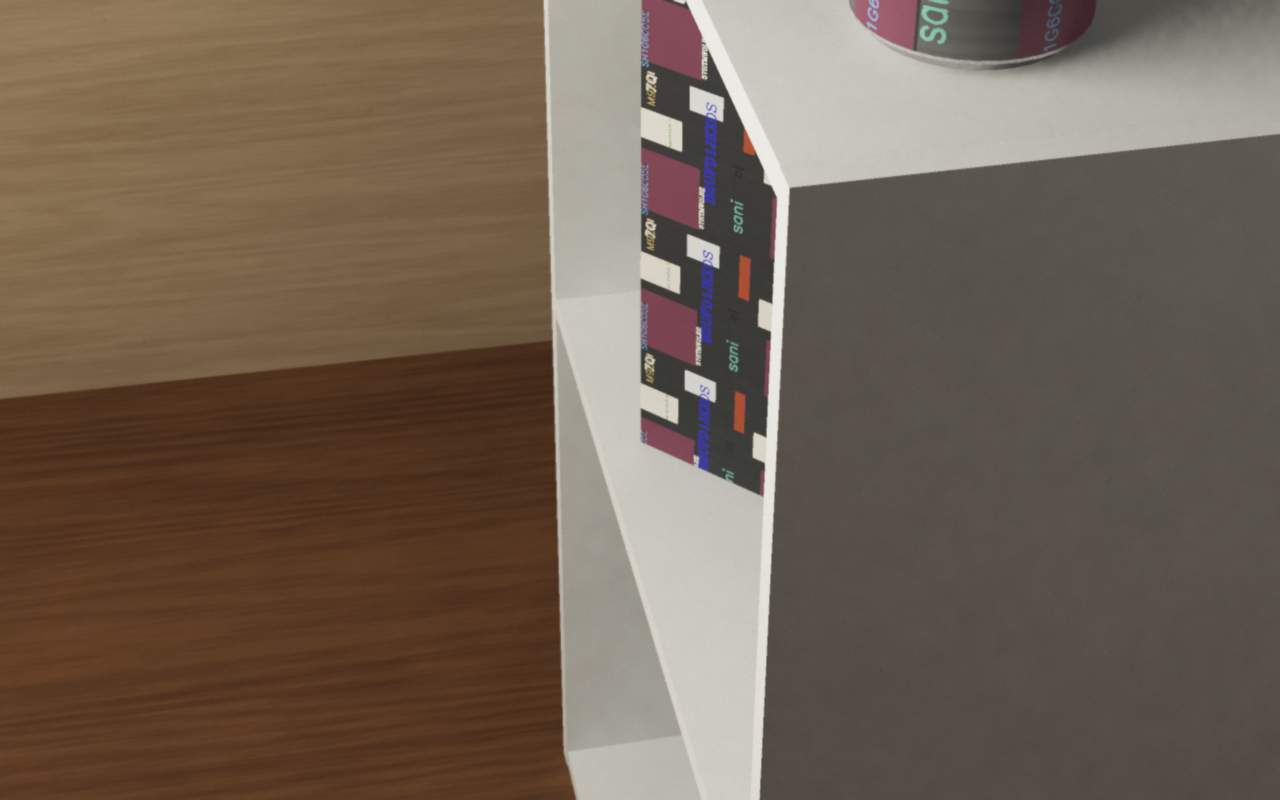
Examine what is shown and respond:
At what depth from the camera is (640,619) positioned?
44.75 inches

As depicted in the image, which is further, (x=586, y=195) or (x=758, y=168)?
(x=586, y=195)

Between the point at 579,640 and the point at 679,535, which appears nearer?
the point at 679,535

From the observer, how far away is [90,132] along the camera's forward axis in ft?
4.369

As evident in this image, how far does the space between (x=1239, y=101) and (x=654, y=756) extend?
0.663 metres

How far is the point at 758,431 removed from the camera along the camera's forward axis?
885 mm

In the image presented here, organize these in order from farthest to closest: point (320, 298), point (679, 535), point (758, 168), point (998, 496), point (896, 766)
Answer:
point (320, 298) > point (679, 535) > point (758, 168) > point (896, 766) > point (998, 496)

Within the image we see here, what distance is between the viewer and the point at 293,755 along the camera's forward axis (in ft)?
3.918

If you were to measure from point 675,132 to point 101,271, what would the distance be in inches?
25.72

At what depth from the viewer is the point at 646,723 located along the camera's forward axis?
1.182 meters

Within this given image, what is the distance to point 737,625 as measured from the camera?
0.846 m

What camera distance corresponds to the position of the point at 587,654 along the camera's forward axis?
1144mm

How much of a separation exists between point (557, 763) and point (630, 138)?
37.4 centimetres

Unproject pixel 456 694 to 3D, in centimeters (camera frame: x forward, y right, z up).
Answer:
(122.9, -9.8, -15.7)

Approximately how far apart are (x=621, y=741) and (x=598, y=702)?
0.108ft

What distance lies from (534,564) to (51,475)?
30.1cm

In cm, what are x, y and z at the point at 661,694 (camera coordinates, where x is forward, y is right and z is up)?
(117.1, 1.1, -15.0)

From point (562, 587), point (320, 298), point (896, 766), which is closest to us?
point (896, 766)

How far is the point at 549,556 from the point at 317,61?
315mm

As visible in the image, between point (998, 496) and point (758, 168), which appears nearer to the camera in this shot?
point (998, 496)

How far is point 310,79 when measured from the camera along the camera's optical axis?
1337mm

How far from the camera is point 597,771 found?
1.172 m

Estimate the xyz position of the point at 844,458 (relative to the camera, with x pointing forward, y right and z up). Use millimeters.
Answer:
(611, 54, -16)
